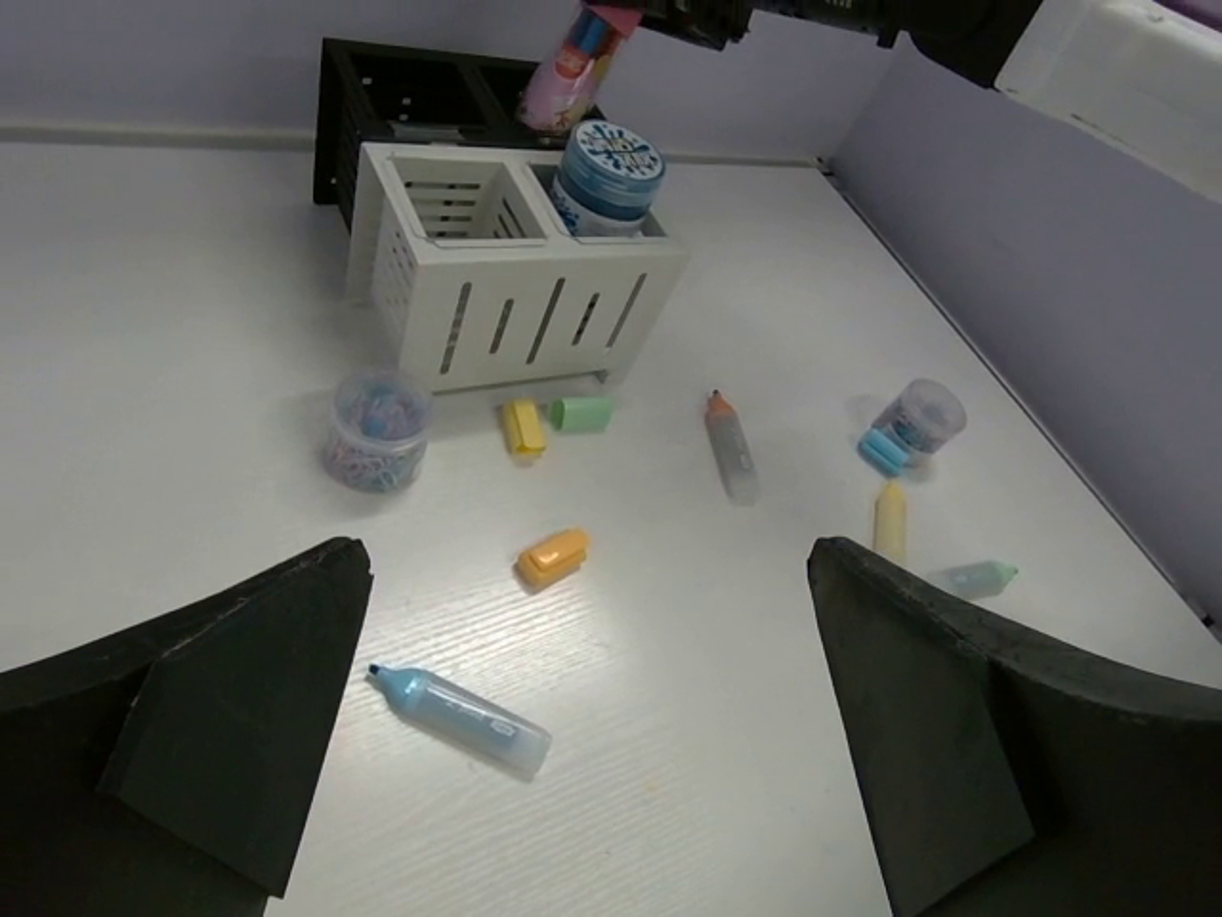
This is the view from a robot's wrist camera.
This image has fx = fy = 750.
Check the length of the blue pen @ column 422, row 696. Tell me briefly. About 10.2 cm, I think.
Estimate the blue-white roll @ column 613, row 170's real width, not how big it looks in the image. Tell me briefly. roughly 6.2 cm
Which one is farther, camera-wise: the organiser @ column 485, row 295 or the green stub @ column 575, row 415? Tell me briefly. The green stub, it's more distant.
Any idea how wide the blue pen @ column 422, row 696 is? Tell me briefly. That'd be about 2.4 cm.
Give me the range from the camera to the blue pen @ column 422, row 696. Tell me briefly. About 38.4 cm from the camera.
